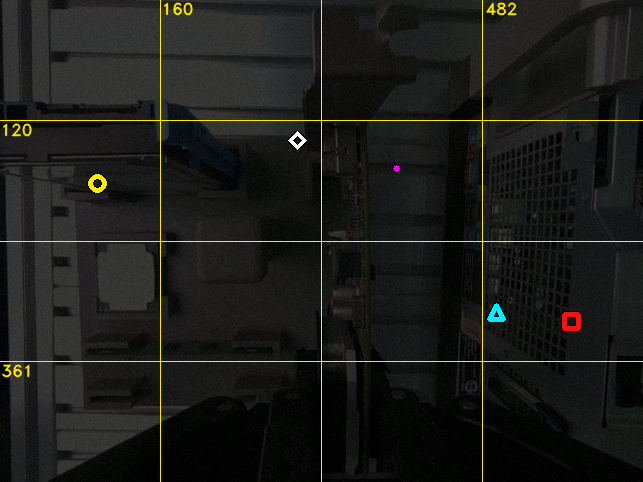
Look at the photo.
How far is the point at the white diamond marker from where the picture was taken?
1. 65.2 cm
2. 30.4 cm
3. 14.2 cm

2

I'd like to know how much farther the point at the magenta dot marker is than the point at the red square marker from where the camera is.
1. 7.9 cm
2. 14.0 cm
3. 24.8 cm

2

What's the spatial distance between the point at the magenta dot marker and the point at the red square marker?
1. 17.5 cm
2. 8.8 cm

1

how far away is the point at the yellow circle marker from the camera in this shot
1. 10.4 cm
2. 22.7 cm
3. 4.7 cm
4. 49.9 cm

2

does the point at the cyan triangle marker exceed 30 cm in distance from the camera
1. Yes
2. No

2

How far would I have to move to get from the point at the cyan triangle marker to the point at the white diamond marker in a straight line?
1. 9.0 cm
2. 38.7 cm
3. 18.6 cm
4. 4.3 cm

3

